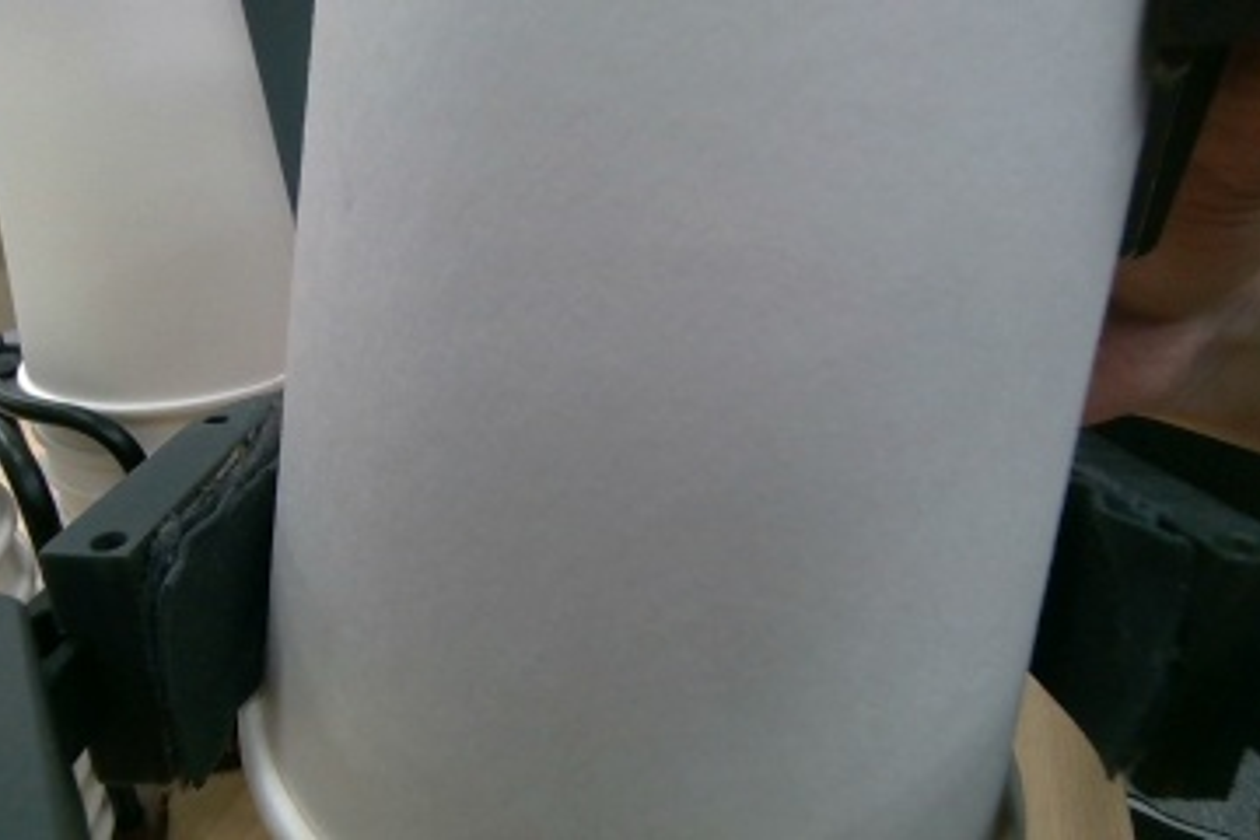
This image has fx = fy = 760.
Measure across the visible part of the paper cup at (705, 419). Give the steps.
Real span ≈ 7.0 cm
Edge pixels: (288, 419), (1076, 419)
Apparent span = 1076 - 288 = 788 px
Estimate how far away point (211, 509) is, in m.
0.075
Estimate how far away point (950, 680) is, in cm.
6.4
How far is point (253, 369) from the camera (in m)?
0.210
